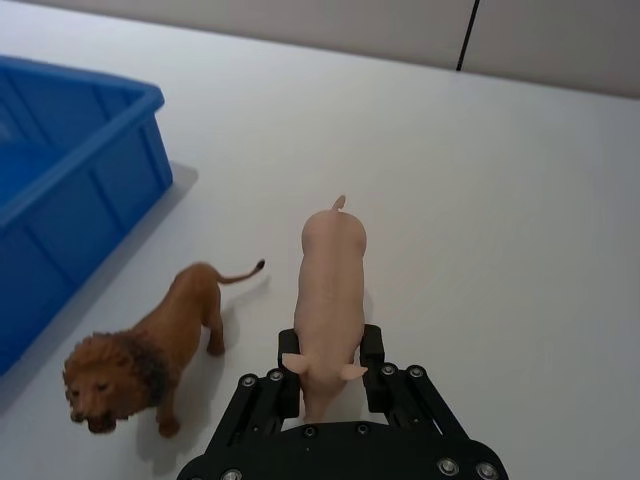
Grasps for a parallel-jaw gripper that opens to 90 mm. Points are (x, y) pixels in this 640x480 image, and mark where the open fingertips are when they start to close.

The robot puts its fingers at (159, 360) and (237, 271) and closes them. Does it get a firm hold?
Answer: No

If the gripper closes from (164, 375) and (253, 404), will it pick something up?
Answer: No

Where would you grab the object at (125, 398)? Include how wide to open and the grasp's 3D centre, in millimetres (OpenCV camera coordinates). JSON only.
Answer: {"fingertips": [[124, 322], [215, 361]], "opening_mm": 47, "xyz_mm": [-64, 43, 167]}

